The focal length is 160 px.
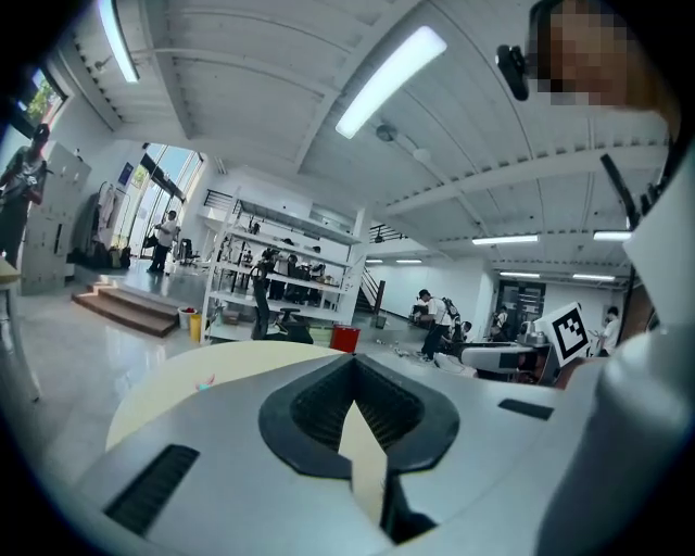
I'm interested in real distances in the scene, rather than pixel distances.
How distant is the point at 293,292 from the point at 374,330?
77.05 inches

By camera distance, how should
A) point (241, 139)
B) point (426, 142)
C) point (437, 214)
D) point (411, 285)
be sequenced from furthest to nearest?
point (411, 285), point (437, 214), point (241, 139), point (426, 142)

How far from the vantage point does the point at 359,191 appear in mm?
2912

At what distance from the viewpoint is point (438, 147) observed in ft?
4.82

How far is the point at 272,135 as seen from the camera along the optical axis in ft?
5.64

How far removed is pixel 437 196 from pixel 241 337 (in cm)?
337.0

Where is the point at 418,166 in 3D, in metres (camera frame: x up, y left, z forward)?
(1.490, -0.919, 1.896)

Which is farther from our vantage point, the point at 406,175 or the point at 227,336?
the point at 406,175

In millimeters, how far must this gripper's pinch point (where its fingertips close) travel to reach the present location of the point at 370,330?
3653

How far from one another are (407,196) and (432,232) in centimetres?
162.1

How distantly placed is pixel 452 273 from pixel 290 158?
16.623 feet

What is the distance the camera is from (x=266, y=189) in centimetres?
640.0

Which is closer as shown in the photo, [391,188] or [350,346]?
[350,346]

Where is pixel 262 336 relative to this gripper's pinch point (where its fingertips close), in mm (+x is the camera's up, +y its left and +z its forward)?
(-497, 818, 1229)

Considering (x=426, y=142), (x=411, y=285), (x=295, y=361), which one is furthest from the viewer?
(x=411, y=285)

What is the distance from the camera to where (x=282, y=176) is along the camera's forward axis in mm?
2393

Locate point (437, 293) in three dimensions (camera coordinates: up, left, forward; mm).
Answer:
(-563, -2708, 4800)

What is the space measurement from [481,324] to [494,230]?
3043 millimetres

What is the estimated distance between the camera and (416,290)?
17.257 ft

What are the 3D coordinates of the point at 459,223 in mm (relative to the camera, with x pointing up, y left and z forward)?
(1100, -2261, 2957)

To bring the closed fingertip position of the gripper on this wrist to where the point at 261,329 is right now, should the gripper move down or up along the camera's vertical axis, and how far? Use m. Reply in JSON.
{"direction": "down", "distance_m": 0.447}

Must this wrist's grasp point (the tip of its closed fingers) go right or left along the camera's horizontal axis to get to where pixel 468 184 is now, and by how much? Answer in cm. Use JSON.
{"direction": "right", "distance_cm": 156.3}

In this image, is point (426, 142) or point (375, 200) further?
point (375, 200)

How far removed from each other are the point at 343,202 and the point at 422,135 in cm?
179.8

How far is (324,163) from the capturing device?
2276 millimetres

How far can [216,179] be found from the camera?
17.848 feet

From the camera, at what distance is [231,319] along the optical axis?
1.91m
